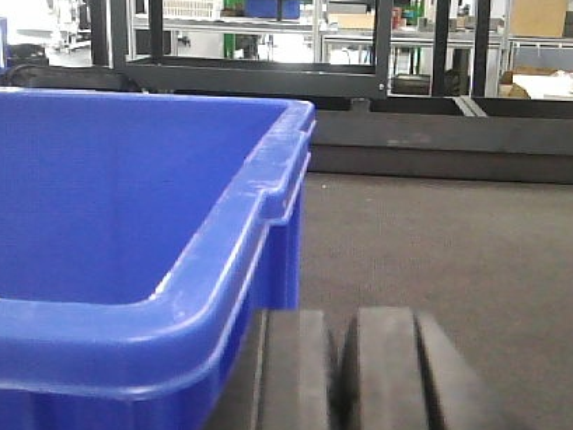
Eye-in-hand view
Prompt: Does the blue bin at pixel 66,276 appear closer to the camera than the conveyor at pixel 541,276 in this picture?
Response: Yes

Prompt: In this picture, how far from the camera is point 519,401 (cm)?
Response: Depth: 45.7 cm.

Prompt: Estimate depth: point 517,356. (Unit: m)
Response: It's roughly 0.511 m from the lens.

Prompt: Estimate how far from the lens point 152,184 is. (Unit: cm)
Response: 51.2 cm, roughly.

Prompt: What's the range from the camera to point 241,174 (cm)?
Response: Maybe 30.1 cm.

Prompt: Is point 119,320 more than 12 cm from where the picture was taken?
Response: Yes

